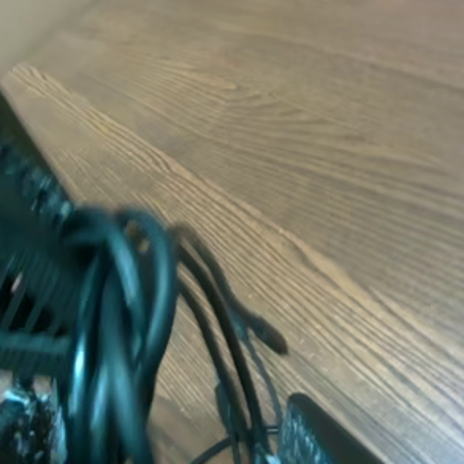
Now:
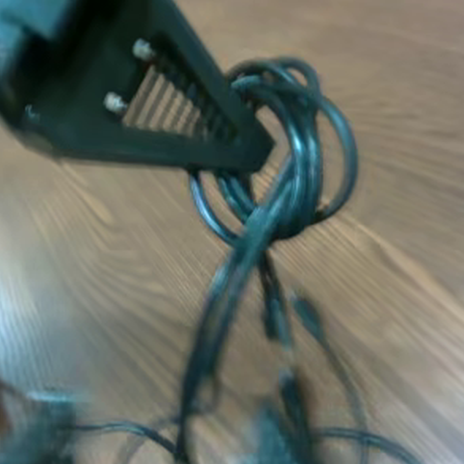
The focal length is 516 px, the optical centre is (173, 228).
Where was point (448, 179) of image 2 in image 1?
[358, 181]
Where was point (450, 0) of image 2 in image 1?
[354, 11]
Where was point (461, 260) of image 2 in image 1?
[372, 257]
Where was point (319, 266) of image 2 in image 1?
[243, 272]
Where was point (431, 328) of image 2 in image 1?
[347, 324]
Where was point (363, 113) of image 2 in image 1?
[279, 120]
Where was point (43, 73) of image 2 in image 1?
moved
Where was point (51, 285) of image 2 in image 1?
out of view
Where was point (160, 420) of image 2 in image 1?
hidden
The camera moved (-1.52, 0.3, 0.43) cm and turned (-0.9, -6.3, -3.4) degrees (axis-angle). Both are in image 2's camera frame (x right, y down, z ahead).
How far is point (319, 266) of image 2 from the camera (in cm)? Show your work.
Same point in image 1: (243, 272)
Lens distortion: small
With the camera's turn undone = (243, 272) rotated by (0.9, 6.3, 3.4) degrees = (299, 271)
Shift in x = 299 - 319 = -20 px
Pixels from centre = 299 - 173 = 126 px
Depth = (focal length * move right - pixels from centre * move ahead) / shift = (516 * (-1.52) - 126 * 0.43) / (-20) = (-784.32 - 54.18) / (-20) = -838.5 / (-20) = 41.9 cm
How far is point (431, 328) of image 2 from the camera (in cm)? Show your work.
Same point in image 1: (347, 324)
Lens distortion: small
With the camera's turn undone = (347, 324) rotated by (0.9, 6.3, 3.4) degrees = (406, 332)
Shift in x = 406 - 431 = -25 px
Pixels from centre = 406 - 173 = 233 px
Depth = (focal length * move right - pixels from centre * move ahead) / shift = (516 * (-1.52) - 233 * 0.43) / (-25) = (-784.32 - 100.19) / (-25) = -884.51 / (-25) = 35.4 cm
